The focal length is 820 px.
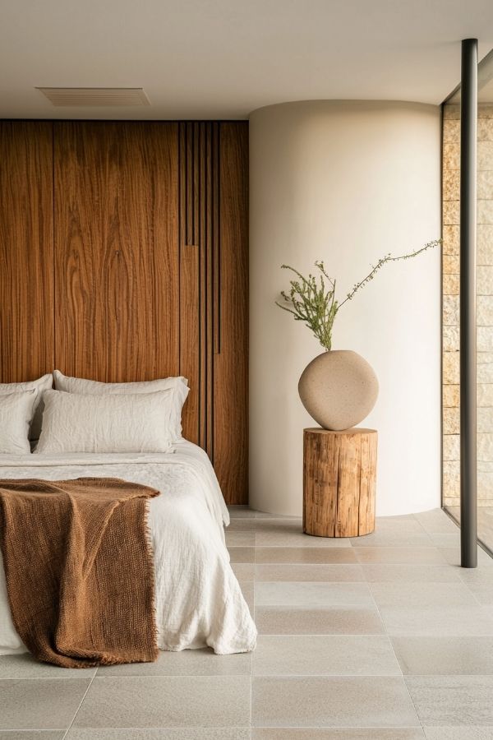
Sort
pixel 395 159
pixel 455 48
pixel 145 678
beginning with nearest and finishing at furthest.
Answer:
pixel 145 678 → pixel 455 48 → pixel 395 159

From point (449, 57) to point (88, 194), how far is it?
2.50 meters

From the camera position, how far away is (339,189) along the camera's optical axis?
5.17 metres

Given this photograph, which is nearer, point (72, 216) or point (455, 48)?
point (455, 48)

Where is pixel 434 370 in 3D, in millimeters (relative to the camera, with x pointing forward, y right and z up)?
(5359, 1232, -3)

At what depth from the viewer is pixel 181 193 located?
5527mm

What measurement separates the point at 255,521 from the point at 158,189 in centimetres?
230

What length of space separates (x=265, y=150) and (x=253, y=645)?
10.8 ft

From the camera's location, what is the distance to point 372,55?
4242mm

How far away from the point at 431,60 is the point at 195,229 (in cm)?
192

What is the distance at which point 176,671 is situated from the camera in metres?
2.91

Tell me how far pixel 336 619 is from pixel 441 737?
1.04 meters

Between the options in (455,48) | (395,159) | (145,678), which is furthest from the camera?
(395,159)

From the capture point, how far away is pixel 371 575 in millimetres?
4039

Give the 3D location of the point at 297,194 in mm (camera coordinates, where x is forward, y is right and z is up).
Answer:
(5207, 327, 1118)

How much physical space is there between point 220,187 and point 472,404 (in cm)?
244

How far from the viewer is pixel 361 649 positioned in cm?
309

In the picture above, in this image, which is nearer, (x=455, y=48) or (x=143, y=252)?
(x=455, y=48)

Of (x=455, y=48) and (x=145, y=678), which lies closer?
(x=145, y=678)

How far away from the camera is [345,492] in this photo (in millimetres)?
4738

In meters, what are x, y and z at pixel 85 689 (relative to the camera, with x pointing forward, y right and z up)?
(2.76, -0.54, -1.08)

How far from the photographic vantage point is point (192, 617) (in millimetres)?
3109

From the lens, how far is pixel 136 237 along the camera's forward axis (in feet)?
18.1
